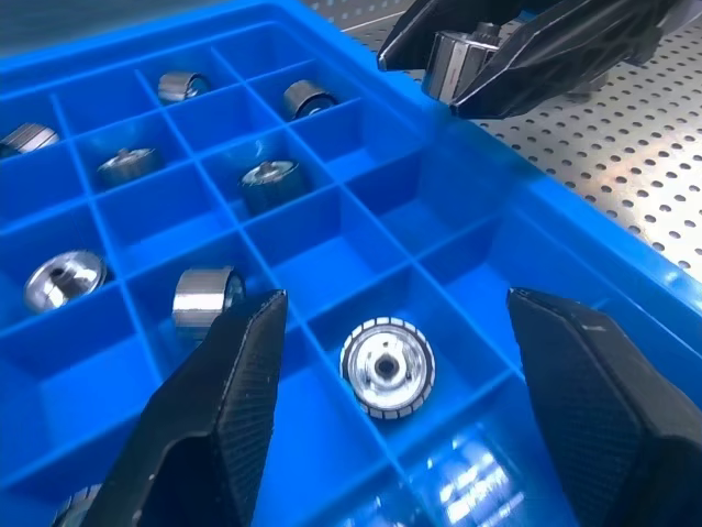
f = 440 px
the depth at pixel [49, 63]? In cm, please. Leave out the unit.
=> 24.7
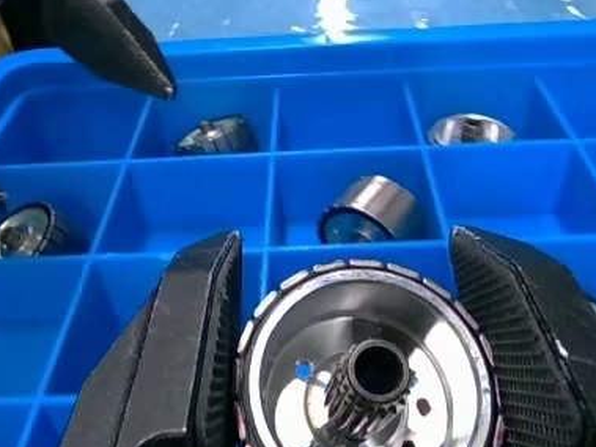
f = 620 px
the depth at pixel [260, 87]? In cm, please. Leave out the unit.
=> 24.9
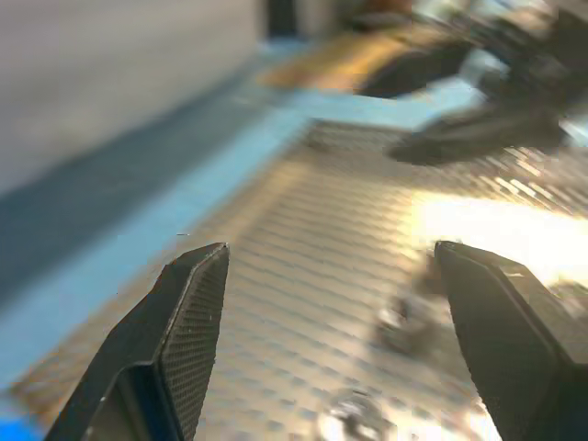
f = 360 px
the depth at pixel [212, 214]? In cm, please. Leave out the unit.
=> 35.3
